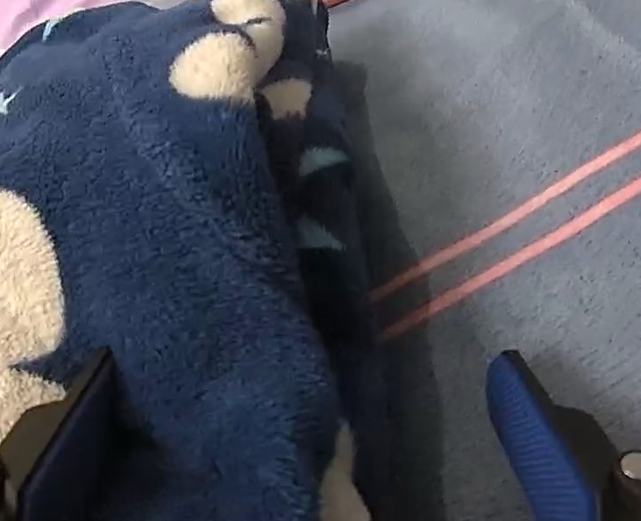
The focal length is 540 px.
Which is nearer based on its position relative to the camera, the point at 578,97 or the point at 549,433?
the point at 549,433

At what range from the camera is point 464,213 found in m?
0.16

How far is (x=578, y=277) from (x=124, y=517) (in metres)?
0.12

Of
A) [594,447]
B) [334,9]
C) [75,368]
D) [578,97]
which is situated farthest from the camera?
[334,9]

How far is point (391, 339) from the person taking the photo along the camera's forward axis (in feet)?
0.48

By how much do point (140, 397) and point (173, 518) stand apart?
0.088ft

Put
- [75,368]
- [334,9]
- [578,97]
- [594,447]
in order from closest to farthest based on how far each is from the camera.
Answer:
[594,447]
[75,368]
[578,97]
[334,9]

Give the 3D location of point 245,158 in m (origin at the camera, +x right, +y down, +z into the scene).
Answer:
(-0.018, -0.024, 0.123)

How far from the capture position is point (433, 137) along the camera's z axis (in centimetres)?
18.2

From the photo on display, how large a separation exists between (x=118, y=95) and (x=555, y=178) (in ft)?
0.43

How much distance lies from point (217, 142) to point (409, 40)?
14.5cm

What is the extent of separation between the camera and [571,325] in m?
0.12

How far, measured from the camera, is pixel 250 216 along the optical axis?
0.384 ft

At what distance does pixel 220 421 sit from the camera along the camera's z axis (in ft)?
0.32

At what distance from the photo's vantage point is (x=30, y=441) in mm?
79

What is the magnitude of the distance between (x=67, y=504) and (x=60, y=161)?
91 mm

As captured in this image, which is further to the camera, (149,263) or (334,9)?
(334,9)

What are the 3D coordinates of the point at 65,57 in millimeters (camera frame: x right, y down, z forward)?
(-95, -73, 173)

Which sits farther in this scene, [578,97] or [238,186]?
[578,97]

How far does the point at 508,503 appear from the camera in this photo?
0.346 ft

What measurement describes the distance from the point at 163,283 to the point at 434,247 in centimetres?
8.1

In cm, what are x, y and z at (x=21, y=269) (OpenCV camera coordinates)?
(-7.4, 0.4, 12.0)

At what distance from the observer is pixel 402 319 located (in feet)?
0.49
